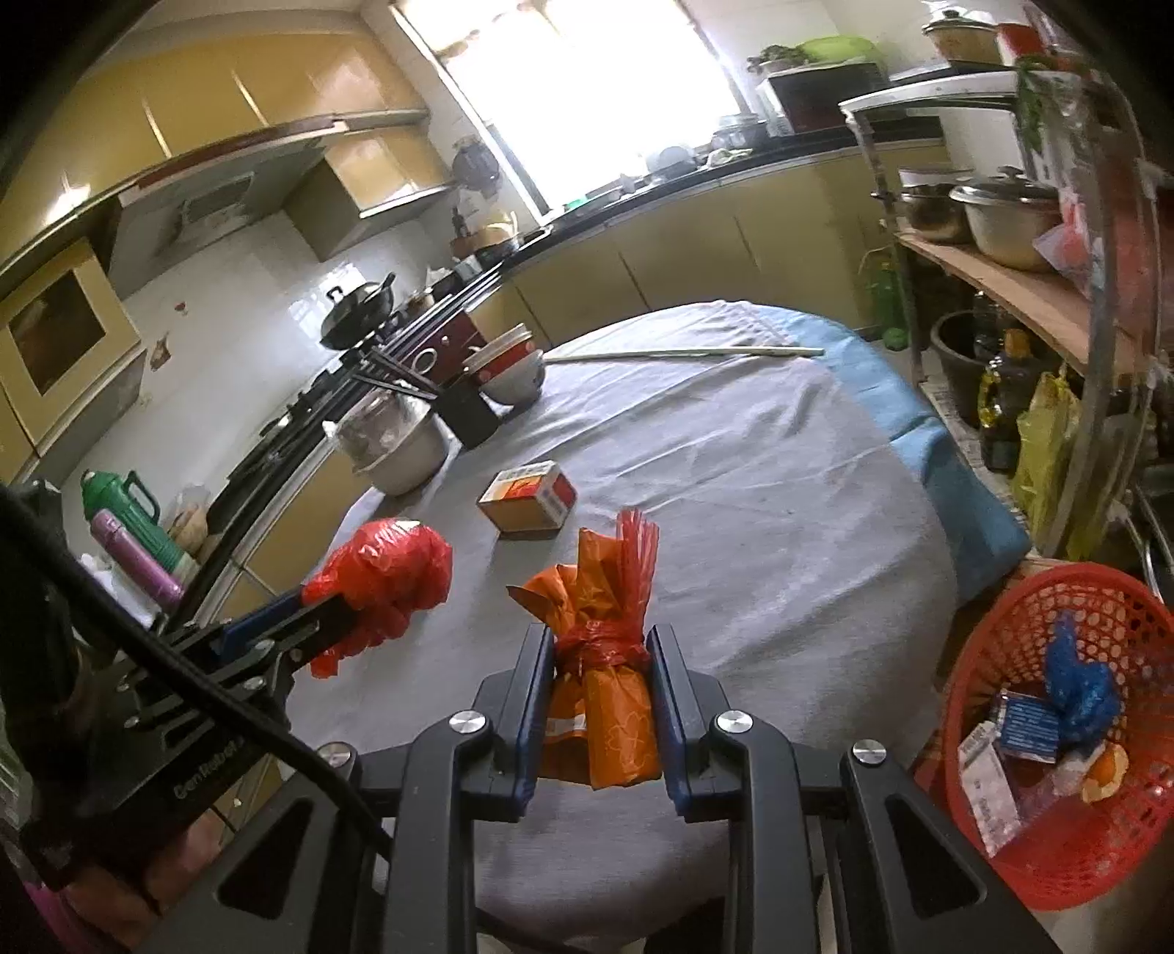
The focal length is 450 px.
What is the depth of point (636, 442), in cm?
46.8
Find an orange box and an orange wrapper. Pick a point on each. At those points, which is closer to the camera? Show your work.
Orange box: pixel (536, 494), depth ≈ 40.3 cm
Orange wrapper: pixel (601, 737), depth ≈ 8.8 cm
Compare the depths: 8.8 < 40.3
Answer: orange wrapper
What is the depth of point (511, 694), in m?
0.09
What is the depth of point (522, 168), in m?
1.70
